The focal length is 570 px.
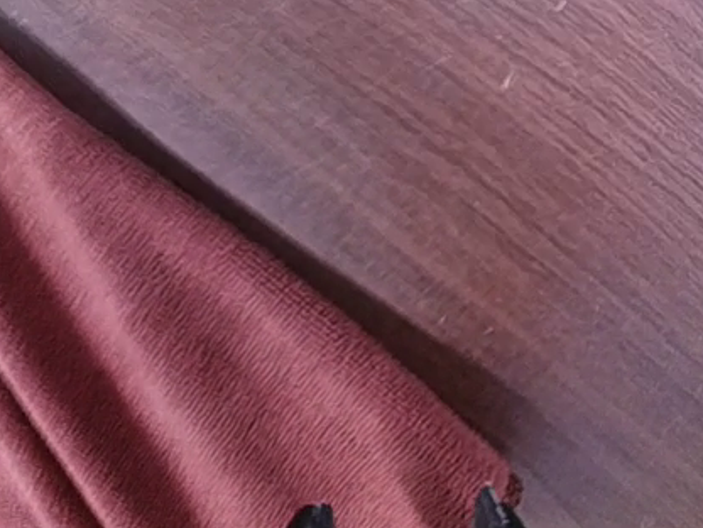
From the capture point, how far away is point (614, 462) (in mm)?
126

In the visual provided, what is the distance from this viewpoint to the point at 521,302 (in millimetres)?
124

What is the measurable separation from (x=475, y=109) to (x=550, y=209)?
0.03 metres

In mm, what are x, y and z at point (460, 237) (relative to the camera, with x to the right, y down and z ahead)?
(24, -6, 125)

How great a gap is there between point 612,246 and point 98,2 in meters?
0.14

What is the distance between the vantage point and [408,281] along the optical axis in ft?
0.42

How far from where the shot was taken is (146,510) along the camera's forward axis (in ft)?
0.42

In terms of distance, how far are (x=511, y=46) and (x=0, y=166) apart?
0.435ft

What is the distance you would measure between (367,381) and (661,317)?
0.230 feet

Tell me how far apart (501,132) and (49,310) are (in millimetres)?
117

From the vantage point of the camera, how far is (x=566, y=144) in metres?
0.12

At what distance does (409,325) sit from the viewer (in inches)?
5.04

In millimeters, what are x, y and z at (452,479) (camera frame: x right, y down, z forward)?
(21, 47, 116)

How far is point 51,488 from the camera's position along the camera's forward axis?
0.429 ft

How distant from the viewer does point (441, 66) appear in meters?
0.12

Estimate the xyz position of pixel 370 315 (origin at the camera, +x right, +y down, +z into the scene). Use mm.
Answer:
(4, 12, 129)

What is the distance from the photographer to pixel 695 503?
0.12 m

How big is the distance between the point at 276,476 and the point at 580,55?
0.392ft
